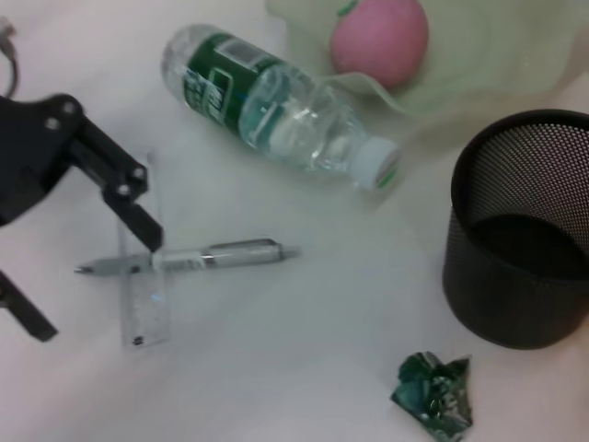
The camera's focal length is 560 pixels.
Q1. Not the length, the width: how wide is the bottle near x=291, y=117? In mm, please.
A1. 56 millimetres

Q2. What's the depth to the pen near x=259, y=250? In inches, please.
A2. 13.8 inches

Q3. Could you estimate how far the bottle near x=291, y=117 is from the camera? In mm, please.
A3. 342 millimetres

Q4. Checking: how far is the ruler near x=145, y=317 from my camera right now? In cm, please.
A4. 35.1 centimetres

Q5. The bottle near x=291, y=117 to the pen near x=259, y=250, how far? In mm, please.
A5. 85 millimetres

